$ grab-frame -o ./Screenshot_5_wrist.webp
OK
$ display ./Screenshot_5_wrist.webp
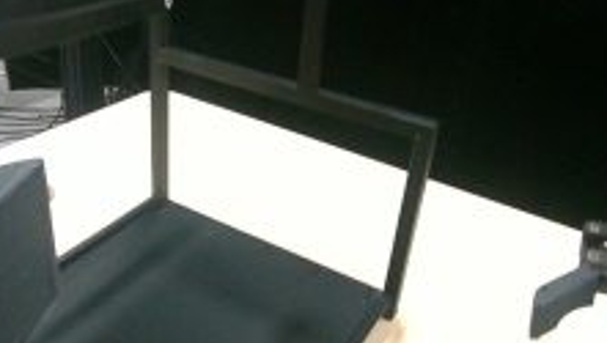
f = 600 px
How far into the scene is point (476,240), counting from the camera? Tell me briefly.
That's 48.0 centimeters.
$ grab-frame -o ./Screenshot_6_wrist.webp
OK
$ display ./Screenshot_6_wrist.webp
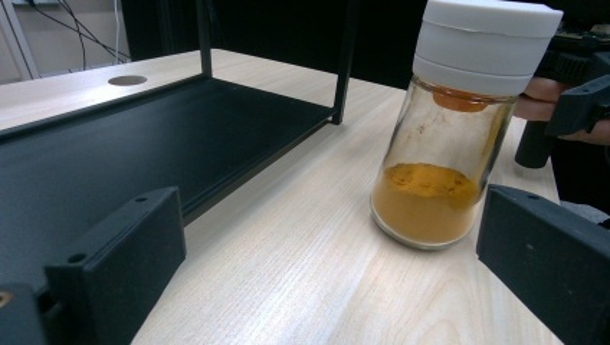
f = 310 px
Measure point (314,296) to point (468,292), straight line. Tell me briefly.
I'd say 9.6 centimeters.
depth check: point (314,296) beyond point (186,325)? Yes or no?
yes
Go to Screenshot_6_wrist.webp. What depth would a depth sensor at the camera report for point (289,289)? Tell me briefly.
I'd estimate 18.2 centimeters.
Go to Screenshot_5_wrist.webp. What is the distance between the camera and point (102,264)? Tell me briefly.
Maybe 37.7 centimeters.
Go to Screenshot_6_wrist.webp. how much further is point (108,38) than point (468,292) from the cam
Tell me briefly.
Something like 134.9 centimeters.
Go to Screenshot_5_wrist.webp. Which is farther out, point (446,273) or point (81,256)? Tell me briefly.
Point (446,273), by depth.
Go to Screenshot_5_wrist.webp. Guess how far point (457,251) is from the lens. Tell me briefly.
Roughly 46.6 centimeters.
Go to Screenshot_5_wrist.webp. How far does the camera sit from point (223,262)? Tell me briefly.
I'd say 39.2 centimeters.
